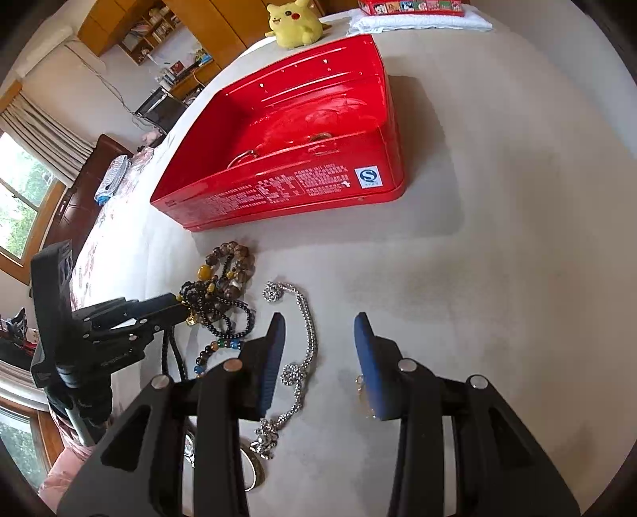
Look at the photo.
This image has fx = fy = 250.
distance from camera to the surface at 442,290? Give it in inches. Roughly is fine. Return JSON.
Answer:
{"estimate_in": 5}
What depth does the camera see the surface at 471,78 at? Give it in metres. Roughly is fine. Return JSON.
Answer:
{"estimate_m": 0.20}
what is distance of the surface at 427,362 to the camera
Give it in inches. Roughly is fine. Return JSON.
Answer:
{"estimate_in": 5}
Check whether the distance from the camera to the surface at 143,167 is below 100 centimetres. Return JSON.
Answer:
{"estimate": false}
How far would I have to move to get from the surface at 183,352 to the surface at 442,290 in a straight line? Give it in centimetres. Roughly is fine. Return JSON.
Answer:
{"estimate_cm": 23}
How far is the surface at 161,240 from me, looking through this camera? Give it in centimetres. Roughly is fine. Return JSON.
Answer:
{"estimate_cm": 30}
